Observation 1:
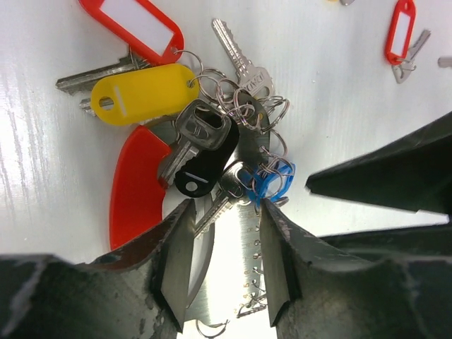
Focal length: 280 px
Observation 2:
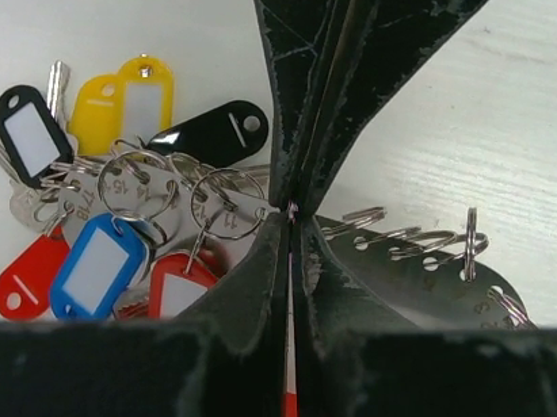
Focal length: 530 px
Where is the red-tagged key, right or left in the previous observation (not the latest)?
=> left
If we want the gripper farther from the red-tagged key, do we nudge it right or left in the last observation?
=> right
